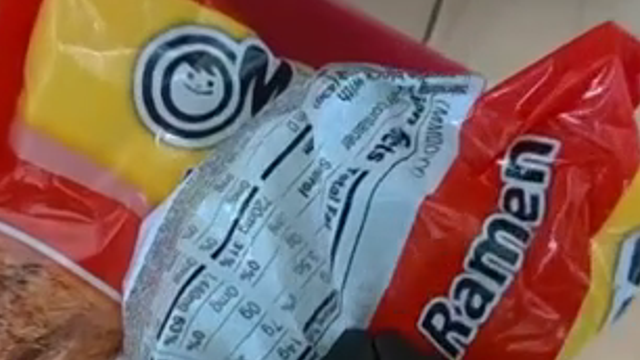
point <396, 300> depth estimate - 0.102 metres
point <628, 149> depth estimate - 0.103 metres
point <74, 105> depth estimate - 0.116 metres
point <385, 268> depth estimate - 0.102 metres
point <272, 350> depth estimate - 0.101 metres
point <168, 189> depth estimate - 0.120 metres
